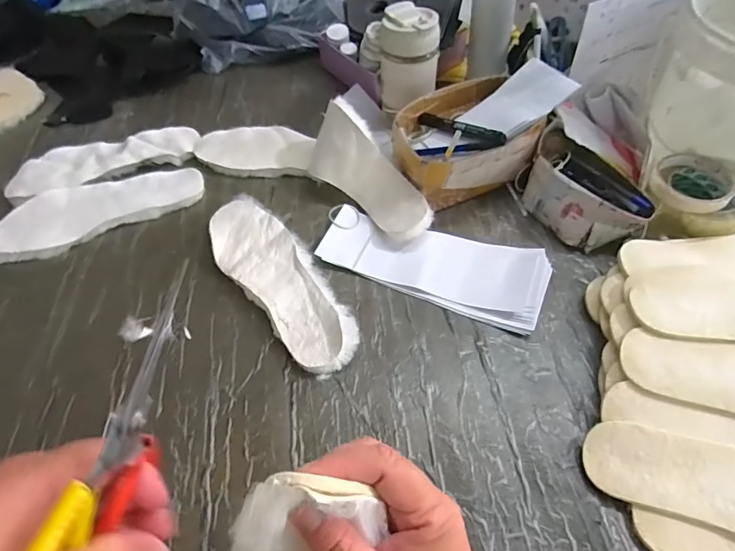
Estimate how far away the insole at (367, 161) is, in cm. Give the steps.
Opposite edges: (324, 114), (429, 226)
Real size parallel to the image plane ≈ 20.2 cm
Size in pixels = √((429 - 324)² + (226 - 114)²) = 154 px
Focal length ≈ 470 px
Depth = focal length × real size / size in pixels = 470 × 20.2 / 154 = 61.6 cm
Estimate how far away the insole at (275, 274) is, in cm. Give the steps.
Opposite edges: (220, 207), (349, 362)
Real size parallel to the image plane ≈ 24.0 cm
Size in pixels = √((349 - 220)² + (362 - 207)²) = 202 px
Depth = focal length × real size / size in pixels = 470 × 24.0 / 202 = 55.8 cm
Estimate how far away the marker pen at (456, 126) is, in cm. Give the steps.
Opposite edges: (418, 118), (506, 140)
Real size parallel to the image plane ≈ 11.7 cm
Size in pixels = √((506 - 418)² + (140 - 118)²) = 91 px
Depth = focal length × real size / size in pixels = 470 × 11.7 / 91 = 60.4 cm
